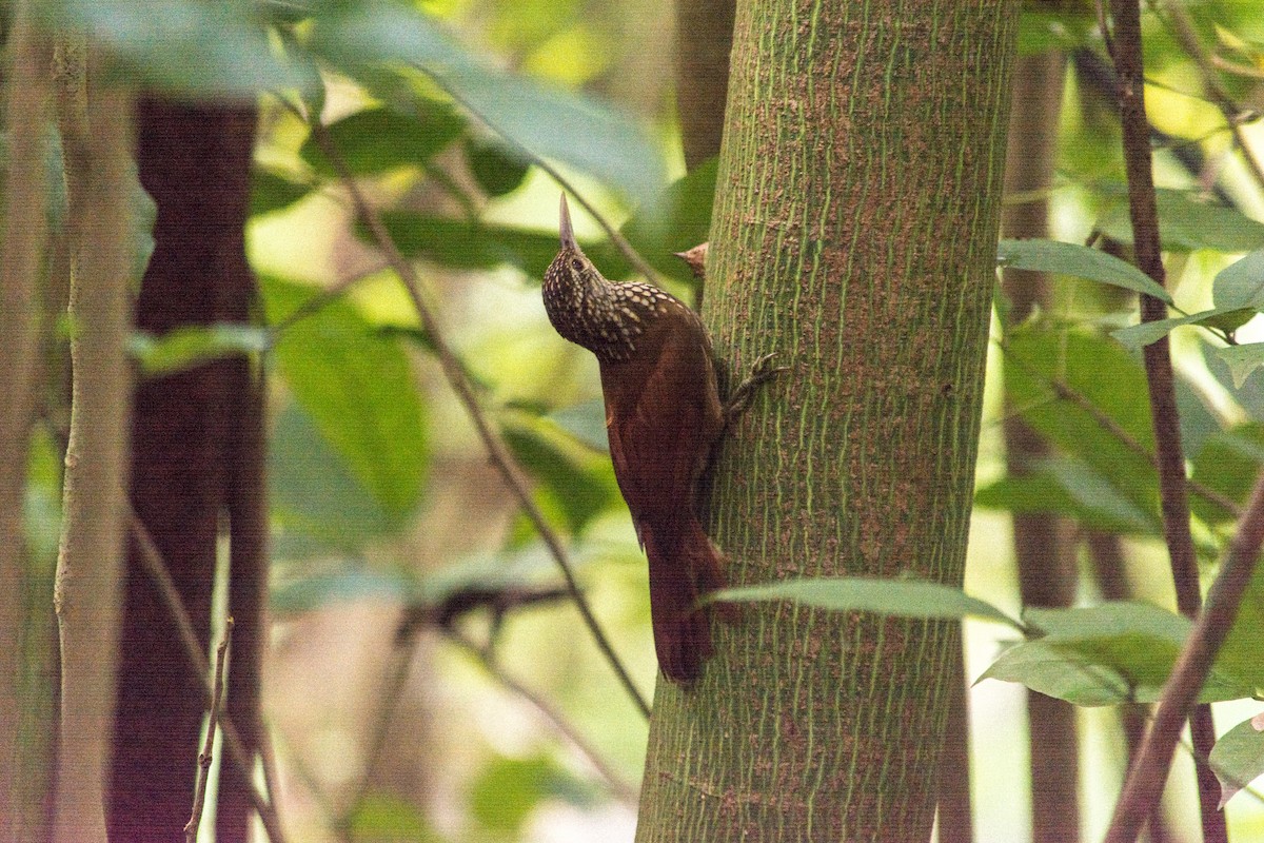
<question>What's the span of the bird along its longest direction?</question>
<answer>approx. 221 mm</answer>
<question>Estimate depth: the twig @ (469, 403).</question>
<answer>approx. 938 mm</answer>
<question>Ignore everything else; how wide is the twig @ (469, 403)?</question>
<answer>approx. 6 mm</answer>
<question>How far does the camera sit from the bird?</question>
<answer>approx. 787 mm</answer>
